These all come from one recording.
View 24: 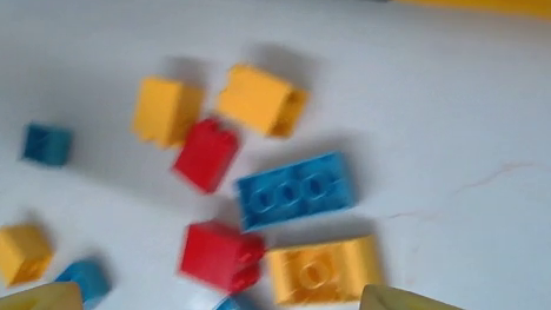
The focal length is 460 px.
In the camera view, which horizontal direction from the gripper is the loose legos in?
right
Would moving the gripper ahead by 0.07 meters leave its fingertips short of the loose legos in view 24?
yes
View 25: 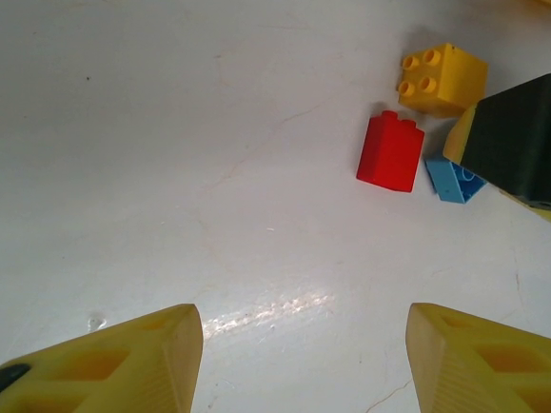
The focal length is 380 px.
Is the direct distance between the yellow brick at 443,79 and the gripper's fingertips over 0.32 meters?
no
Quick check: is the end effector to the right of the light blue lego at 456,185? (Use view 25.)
no
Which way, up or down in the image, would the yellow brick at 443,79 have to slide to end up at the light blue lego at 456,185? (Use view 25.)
down
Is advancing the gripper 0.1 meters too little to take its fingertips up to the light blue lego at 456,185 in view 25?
yes
